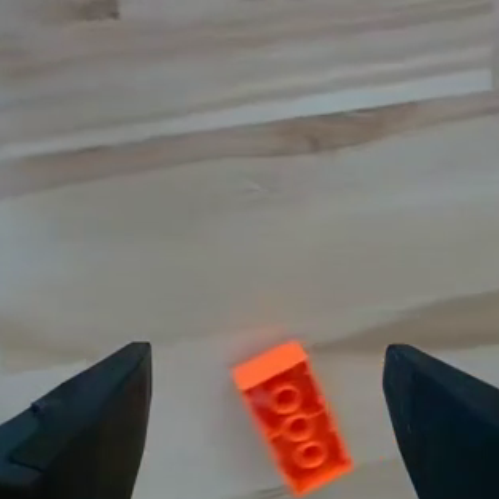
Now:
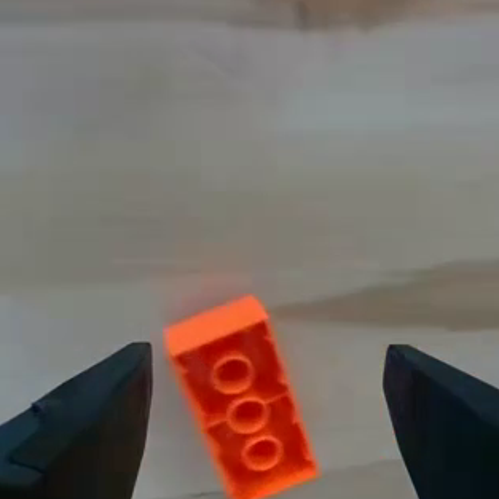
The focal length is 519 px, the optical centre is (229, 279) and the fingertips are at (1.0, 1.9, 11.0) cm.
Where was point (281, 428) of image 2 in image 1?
[322, 435]
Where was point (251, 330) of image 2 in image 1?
[296, 367]
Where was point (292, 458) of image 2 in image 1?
[333, 457]
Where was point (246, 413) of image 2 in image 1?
[297, 426]
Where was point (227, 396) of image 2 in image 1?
[282, 415]
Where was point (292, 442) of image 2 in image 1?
[331, 445]
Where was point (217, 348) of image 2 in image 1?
[274, 381]
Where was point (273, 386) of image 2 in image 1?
[314, 405]
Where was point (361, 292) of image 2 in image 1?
[375, 329]
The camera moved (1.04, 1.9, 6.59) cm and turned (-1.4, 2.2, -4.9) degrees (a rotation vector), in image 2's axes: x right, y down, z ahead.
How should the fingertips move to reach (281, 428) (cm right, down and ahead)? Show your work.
In image 1: (322, 435)
Lens distortion: small
Without the rotation = (322, 435) rotated by (1.4, -2.2, 4.9) degrees = (288, 427)
Parallax in x = 288 - 281 = 7 px, too small to triangulate
Depth by eye ≈ 17.1 cm
Right of the camera = (x - centre x) * depth / focal length = (281 - 229) * 17.1 / 519 = 1.7 cm
Down from the camera = (y - centre y) * depth / focal length = (428 - 279) * 17.1 / 519 = 4.9 cm
Offset = (right, down, depth) - fingertips = (1.7, 4.9, 17.1) - (1.0, 1.9, 11.0) = (0.7, 3.0, 6.1) cm
Is that point where the fingertips would close? no
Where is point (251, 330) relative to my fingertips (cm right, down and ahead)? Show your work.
In image 1: (296, 367)
Lens distortion: small
Without the rotation = (296, 367) rotated by (1.4, -2.2, 4.9) degrees = (268, 358)
Parallax in y = 358 - 330 = 28 px
Pixels from centre = 358 - 279 = 79 px
Depth = (focal length * move down - pixels from centre * move ahead) / parallax = (519 * 1.9 - 79 * 6.59) / 28 = (986.1 - 520.61) / 28 = 465.49 / 28 = 16.6 cm
Right of the camera = (x - centre x) * depth / focal length = (251 - 229) * 16.6 / 519 = 0.7 cm
Down from the camera = (y - centre y) * depth / focal length = (330 - 279) * 16.6 / 519 = 1.6 cm
Offset = (right, down, depth) - fingertips = (0.7, 1.6, 16.6) - (1.0, 1.9, 11.0) = (-0.3, -0.3, 5.6) cm
Is that point where the fingertips would close? no
